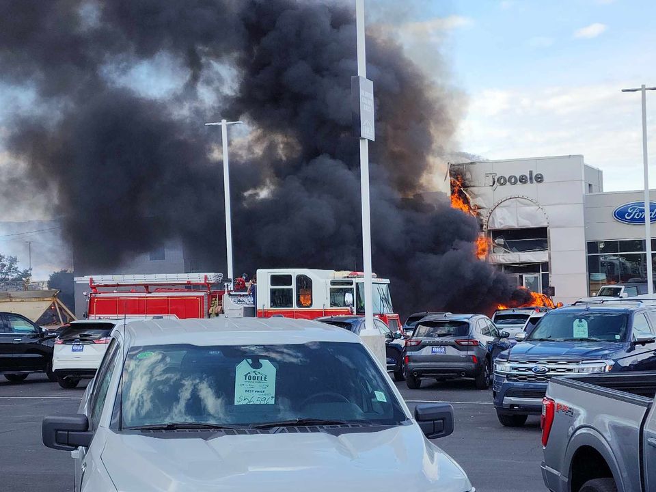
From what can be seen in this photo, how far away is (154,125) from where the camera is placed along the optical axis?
1908 inches

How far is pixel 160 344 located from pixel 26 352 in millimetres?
17058

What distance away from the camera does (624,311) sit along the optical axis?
502 inches

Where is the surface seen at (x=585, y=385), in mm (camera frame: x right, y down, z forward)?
(1537, 828, 5371)

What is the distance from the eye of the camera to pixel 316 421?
4559 mm

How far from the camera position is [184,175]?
157 ft

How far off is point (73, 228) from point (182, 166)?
6.61 meters

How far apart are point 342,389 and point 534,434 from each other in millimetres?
7485

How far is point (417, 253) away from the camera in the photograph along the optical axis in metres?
44.3

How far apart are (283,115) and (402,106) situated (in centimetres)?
645

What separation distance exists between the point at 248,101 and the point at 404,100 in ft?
27.9

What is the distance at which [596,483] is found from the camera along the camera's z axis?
491 centimetres

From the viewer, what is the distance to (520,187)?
160 ft

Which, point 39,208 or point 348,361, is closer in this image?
point 348,361

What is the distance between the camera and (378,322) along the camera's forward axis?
20.4 m

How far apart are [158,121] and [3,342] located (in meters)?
29.4

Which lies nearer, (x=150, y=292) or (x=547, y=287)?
(x=150, y=292)

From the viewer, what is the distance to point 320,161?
46.3 m

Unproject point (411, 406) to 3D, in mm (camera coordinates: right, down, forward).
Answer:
(1343, 2603, 14586)

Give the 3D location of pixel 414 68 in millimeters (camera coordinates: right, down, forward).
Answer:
(4638, -9514, 48375)

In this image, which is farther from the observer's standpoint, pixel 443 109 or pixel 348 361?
pixel 443 109

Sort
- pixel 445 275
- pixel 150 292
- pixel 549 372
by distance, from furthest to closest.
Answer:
pixel 445 275 > pixel 150 292 > pixel 549 372

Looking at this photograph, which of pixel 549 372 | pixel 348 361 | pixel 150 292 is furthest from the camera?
pixel 150 292
